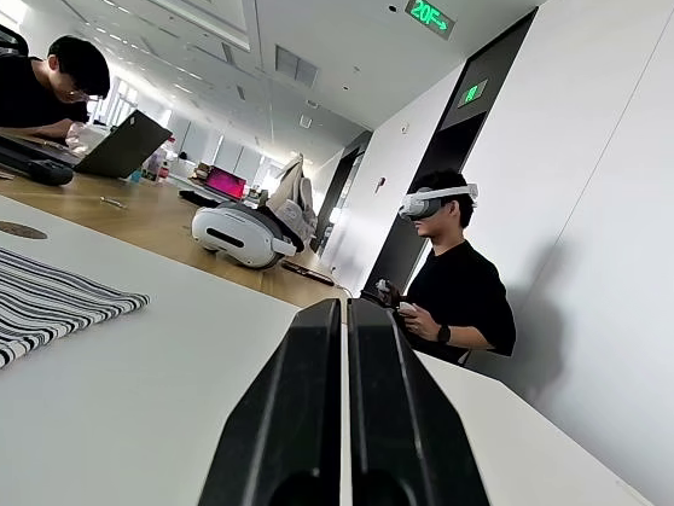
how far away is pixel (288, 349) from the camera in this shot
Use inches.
Looks like 2.7 in.
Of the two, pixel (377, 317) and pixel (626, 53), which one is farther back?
It would be pixel (626, 53).
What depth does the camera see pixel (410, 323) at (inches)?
Depth: 40.8 in.
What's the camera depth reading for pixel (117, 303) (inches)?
Roughly 13.4 in from the viewpoint.
